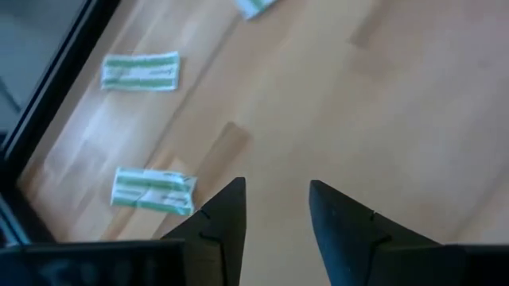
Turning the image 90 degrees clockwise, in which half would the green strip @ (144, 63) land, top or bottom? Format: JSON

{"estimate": "top"}

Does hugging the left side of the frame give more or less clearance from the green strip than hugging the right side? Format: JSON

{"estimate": "less"}

